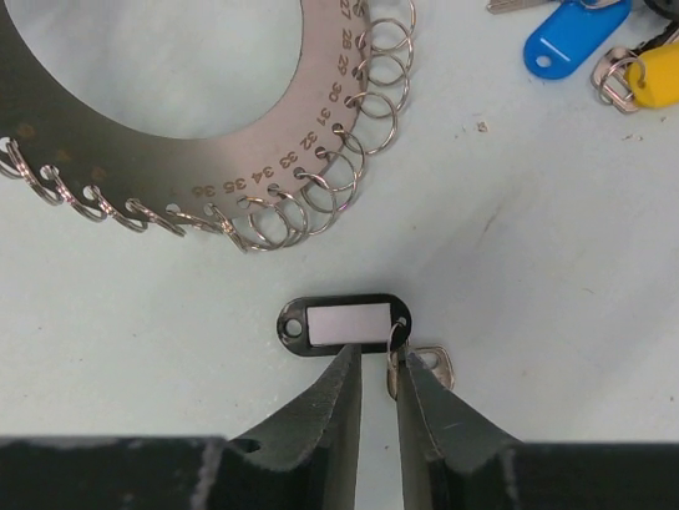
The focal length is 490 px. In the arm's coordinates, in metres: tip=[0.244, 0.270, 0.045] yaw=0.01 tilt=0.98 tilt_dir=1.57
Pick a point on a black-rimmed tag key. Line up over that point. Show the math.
Black-rimmed tag key: pixel (317, 327)
Going straight down, the gripper lands at: (377, 356)
Gap right in the picture ≈ -0.022 m
Gap up in the picture ≈ 0.010 m
Picture right, in the arm's axes = (cos(yaw), sin(yaw)) = (cos(0.01), sin(0.01)) = (1.000, 0.010)
Picture up, in the arm's axes = (-sin(yaw), cos(yaw)) = (-0.010, 1.000)
Move = gap right · picture right + gap up · picture up = -0.022 · (1.000, 0.010) + 0.010 · (-0.010, 1.000) = (-0.022, 0.010) m
Target = tip + move = (0.244, 0.270) + (-0.022, 0.010) = (0.222, 0.280) m
Length of the move = √((-0.022)² + 0.010²) = 0.024 m
Lined up before the move (within 0.02 m)? 0.024 ≥ 0.02, so no
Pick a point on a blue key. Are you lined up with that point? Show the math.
Blue key: pixel (573, 31)
Going straight down, the gripper lands at: (377, 356)
Gap right in the picture ≈ 0.074 m
Gap up in the picture ≈ 0.120 m
Picture right, in the arm's axes = (cos(yaw), sin(yaw)) = (cos(0.01), sin(0.01)) = (1.000, 0.010)
Picture up, in the arm's axes = (-sin(yaw), cos(yaw)) = (-0.010, 1.000)
Move = gap right · picture right + gap up · picture up = 0.074 · (1.000, 0.010) + 0.120 · (-0.010, 1.000) = (0.073, 0.121) m
Target = tip + move = (0.244, 0.270) + (0.073, 0.121) = (0.317, 0.391) m
Length of the move = √(0.073² + 0.121²) = 0.141 m
Lined up (within 0.02 m)? 0.141 ≥ 0.02, so no
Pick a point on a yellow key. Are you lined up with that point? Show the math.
Yellow key: pixel (673, 74)
Going straight down, the gripper lands at: (377, 356)
Gap right in the picture ≈ 0.111 m
Gap up in the picture ≈ 0.104 m
Picture right, in the arm's axes = (cos(yaw), sin(yaw)) = (cos(0.01), sin(0.01)) = (1.000, 0.010)
Picture up, in the arm's axes = (-sin(yaw), cos(yaw)) = (-0.010, 1.000)
Move = gap right · picture right + gap up · picture up = 0.111 · (1.000, 0.010) + 0.104 · (-0.010, 1.000) = (0.110, 0.105) m
Target = tip + move = (0.244, 0.270) + (0.110, 0.105) = (0.354, 0.375) m
Length of the move = √(0.110² + 0.105²) = 0.152 m
Lined up (within 0.02 m)? 0.152 ≥ 0.02, so no
